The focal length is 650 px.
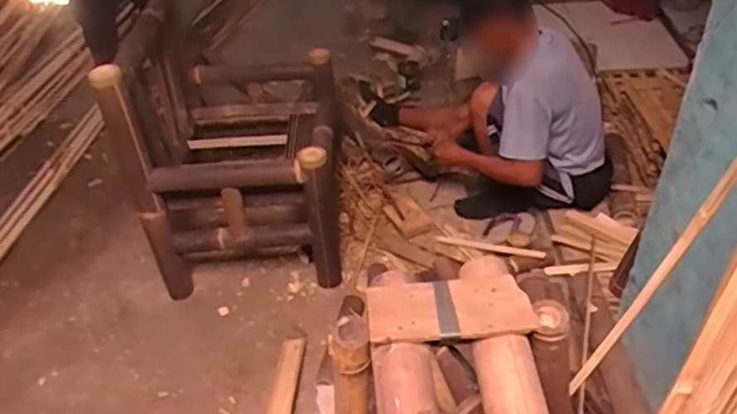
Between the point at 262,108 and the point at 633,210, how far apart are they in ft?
4.364

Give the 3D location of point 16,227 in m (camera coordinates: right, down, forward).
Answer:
(-1.194, 0.069, 2.209)

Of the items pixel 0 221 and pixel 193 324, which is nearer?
pixel 193 324

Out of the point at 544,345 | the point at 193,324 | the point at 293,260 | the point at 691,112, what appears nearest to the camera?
the point at 544,345

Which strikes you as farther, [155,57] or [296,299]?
[155,57]

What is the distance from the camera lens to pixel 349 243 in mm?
2202

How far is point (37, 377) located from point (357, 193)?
1198mm

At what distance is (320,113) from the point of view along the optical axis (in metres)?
2.327

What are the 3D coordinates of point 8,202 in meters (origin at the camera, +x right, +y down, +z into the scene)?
(-1.260, -0.016, 2.283)

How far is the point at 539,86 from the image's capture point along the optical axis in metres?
1.905

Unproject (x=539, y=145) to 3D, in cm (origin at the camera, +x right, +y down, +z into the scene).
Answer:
(50.2, -18.1, 191.4)

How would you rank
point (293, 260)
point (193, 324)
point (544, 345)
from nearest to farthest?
point (544, 345), point (193, 324), point (293, 260)

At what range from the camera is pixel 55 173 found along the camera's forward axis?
2.462 m

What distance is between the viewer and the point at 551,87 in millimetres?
1889

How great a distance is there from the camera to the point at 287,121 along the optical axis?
2.327 m

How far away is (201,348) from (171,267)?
0.835 ft

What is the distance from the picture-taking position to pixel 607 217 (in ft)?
7.033

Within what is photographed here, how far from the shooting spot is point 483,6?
83.39 inches

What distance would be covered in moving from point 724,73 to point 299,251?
1401 millimetres

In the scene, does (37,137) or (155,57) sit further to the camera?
(37,137)

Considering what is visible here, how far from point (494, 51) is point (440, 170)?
1.817 ft

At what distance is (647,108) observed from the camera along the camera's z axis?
7.424 ft

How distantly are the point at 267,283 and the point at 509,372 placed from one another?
4.756ft
